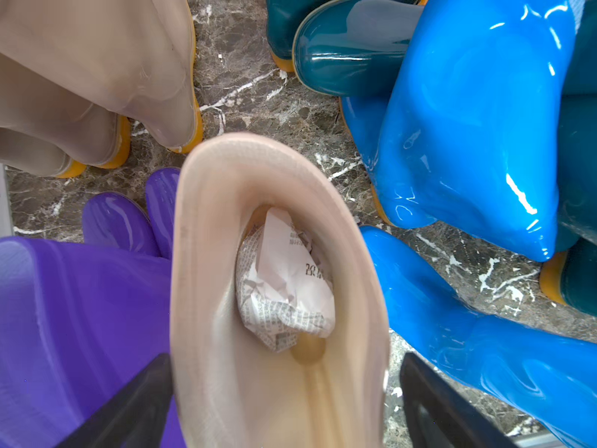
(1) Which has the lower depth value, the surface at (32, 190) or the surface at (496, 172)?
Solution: surface at (496, 172)
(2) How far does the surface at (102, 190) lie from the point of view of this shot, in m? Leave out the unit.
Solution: 0.350
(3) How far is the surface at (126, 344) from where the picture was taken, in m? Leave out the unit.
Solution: 0.114
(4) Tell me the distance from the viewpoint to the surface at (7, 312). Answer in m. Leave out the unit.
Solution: 0.086
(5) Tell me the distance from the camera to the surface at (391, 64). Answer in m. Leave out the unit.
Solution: 0.260
